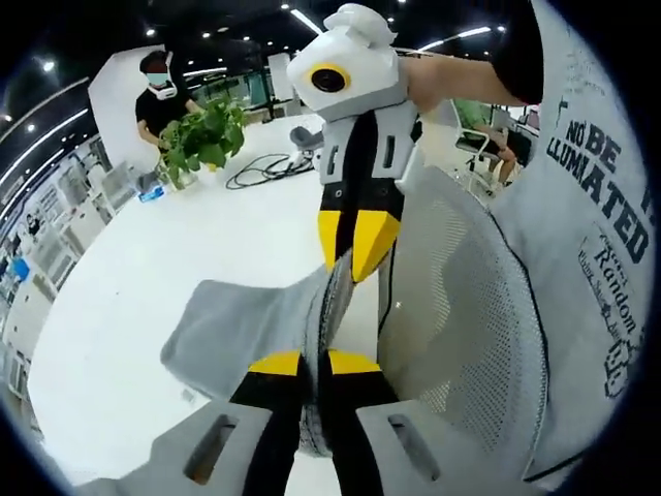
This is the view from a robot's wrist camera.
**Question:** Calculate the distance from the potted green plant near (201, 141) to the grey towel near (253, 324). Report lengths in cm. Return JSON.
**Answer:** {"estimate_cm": 60.6}

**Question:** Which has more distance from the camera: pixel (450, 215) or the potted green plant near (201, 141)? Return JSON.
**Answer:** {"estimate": "potted green plant near (201, 141)"}

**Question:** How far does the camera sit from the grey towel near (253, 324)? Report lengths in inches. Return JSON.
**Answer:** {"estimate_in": 11.8}

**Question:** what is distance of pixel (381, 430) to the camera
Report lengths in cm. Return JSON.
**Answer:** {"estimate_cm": 4.5}

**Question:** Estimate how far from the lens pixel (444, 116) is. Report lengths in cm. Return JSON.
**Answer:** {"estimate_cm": 377.3}

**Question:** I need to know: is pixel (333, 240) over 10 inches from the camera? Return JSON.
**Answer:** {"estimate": false}

